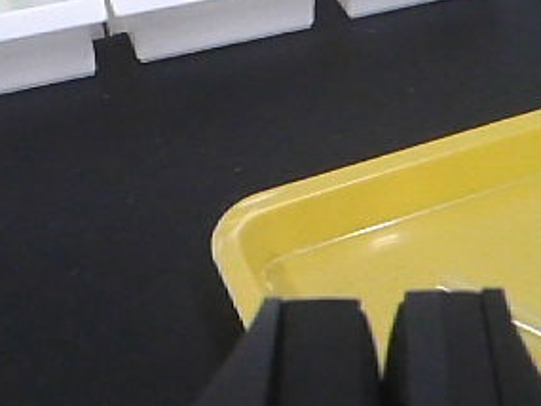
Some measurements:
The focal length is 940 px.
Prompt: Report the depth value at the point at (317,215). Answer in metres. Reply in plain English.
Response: The point at (317,215) has a depth from the camera of 0.503 m.

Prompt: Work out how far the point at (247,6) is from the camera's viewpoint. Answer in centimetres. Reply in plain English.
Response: The estimated depth of the point at (247,6) from the camera is 64.7 cm.

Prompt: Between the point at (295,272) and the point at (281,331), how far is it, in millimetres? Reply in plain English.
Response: Between the point at (281,331) and the point at (295,272), the distance is 390 mm.

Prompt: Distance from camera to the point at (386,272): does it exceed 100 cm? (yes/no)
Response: no

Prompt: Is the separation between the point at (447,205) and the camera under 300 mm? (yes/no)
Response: no

